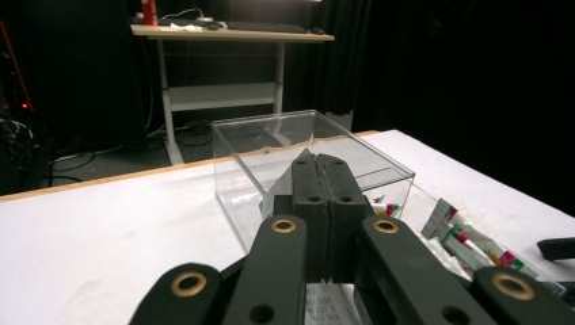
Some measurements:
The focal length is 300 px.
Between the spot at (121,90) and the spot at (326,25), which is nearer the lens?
spot at (121,90)

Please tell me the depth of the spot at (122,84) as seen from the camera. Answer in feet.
4.6

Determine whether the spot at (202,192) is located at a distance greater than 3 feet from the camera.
no

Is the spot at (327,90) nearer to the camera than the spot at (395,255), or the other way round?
spot at (395,255)

